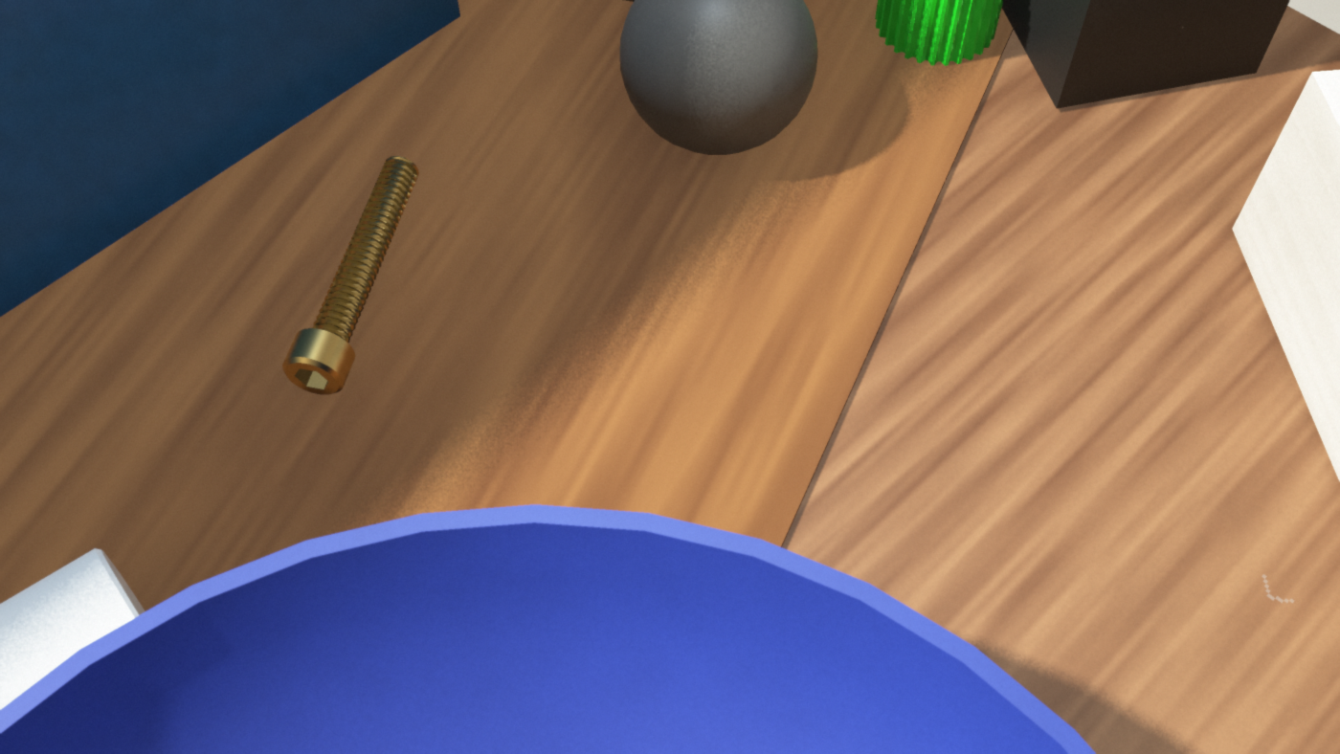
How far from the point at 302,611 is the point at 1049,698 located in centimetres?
12.9

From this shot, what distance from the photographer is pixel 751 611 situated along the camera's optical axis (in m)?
0.209

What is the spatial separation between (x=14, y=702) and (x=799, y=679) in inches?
4.34

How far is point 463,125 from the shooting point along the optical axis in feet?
1.053

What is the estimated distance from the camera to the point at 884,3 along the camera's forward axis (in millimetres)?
328

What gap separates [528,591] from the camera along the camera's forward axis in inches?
8.40

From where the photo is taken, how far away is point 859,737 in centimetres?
20.8

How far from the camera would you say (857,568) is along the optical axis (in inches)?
10.22

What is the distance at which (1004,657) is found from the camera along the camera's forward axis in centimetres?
25.0

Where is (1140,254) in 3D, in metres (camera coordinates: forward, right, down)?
(0.301, 0.101, -0.026)

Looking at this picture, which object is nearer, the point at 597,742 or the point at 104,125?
the point at 597,742

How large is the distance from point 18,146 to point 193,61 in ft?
0.129

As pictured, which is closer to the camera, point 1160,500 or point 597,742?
point 597,742

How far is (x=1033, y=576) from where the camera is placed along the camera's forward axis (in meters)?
0.259

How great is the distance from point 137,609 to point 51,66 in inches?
4.17

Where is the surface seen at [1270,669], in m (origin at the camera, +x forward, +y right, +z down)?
(0.248, 0.107, 0.052)

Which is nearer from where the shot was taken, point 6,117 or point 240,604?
point 240,604
